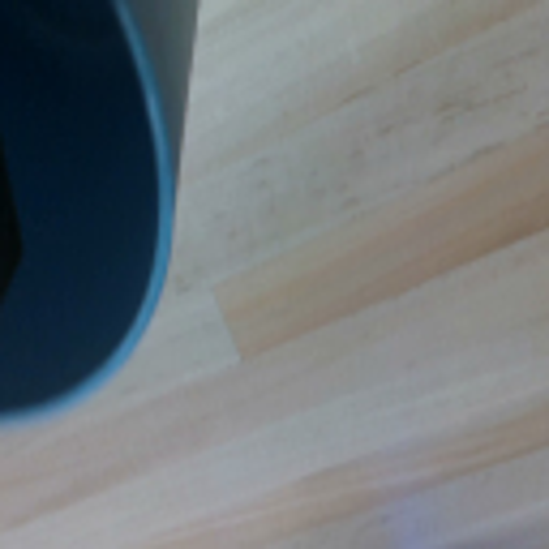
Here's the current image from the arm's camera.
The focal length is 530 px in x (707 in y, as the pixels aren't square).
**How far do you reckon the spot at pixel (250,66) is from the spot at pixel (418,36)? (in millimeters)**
Looks like 55 millimeters.

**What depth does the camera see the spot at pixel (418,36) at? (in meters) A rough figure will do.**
0.17 meters.

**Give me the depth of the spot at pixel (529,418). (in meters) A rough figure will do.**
It's 0.26 meters away.

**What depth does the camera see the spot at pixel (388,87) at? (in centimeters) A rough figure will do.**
18 centimeters or so.

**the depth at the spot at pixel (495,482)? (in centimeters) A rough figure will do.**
It's roughly 29 centimeters from the lens.

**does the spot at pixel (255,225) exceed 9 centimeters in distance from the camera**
yes

